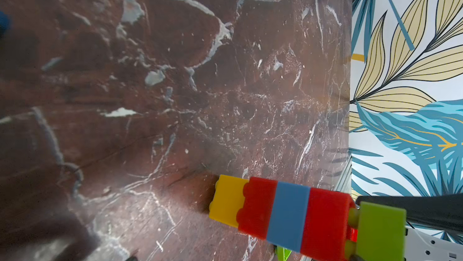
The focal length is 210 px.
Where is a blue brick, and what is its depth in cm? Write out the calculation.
Location: (290, 205)
Edge pixels: (271, 213), (304, 219)
Size in pixels = sqrt((304 - 271)^2 + (219 - 213)^2) = 34 px
Real size ≈ 2.0 cm
Distance = focal length * real size / size in pixels = 210 * 2.0 / 34 = 12.4 cm
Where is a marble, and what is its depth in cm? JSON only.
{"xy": [164, 74], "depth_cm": 12.6}
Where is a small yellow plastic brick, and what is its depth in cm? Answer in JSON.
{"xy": [226, 205], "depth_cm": 15.4}
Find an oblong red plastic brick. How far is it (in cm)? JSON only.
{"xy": [253, 217], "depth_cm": 13.6}
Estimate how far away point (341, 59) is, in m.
0.504
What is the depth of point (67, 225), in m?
0.093
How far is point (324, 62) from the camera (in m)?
0.387
